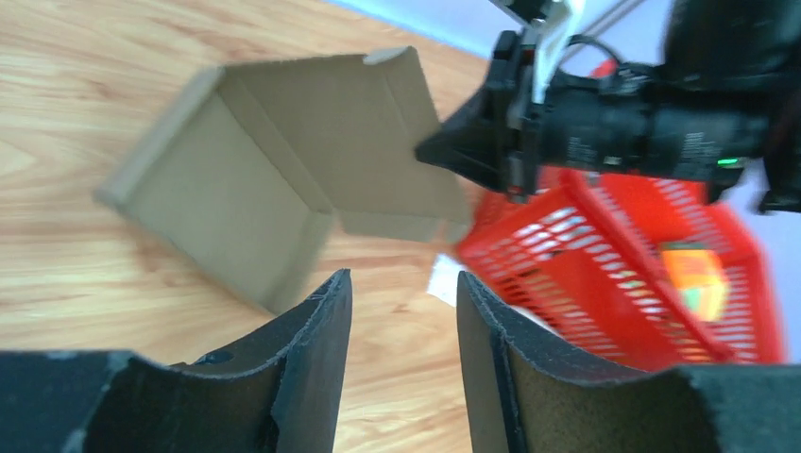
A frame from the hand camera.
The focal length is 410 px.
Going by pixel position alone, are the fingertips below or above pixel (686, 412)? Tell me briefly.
In the picture, the fingertips are above pixel (686, 412).
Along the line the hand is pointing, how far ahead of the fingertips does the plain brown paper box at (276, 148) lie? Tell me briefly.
0.216 metres ahead.
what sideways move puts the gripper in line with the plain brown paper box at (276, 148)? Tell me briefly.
0.121 metres to the left, roughly.
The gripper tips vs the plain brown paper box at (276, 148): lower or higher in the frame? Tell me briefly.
The gripper tips are lower in the frame.
